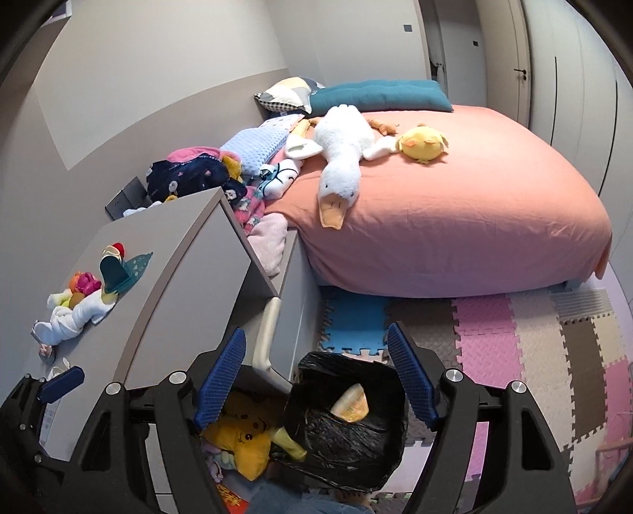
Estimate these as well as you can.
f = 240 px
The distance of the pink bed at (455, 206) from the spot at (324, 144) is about 22.1 inches.
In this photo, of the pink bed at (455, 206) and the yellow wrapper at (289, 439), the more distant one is the pink bed.
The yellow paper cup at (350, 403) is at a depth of 26.3 inches.
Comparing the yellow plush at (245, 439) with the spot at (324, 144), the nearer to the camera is the yellow plush at (245, 439).
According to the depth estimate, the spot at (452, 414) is 2.1 inches from the camera.
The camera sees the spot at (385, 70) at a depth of 76.4 inches.
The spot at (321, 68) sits 79.6 inches from the camera.
